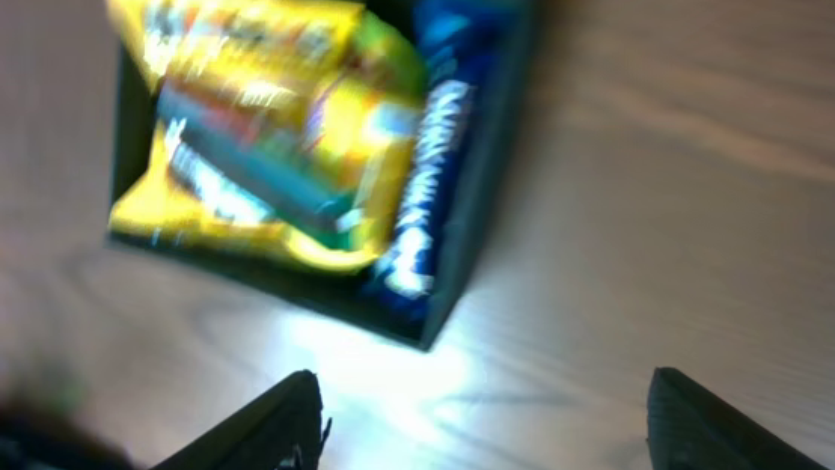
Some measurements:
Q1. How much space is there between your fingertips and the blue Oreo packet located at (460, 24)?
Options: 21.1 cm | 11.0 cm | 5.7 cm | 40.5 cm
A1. 21.1 cm

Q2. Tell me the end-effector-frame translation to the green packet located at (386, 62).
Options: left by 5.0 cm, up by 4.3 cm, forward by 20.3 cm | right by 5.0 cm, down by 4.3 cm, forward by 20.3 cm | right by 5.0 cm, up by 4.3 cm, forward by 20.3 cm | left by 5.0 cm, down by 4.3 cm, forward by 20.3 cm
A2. left by 5.0 cm, up by 4.3 cm, forward by 20.3 cm

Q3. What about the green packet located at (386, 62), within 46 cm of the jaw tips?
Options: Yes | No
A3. Yes

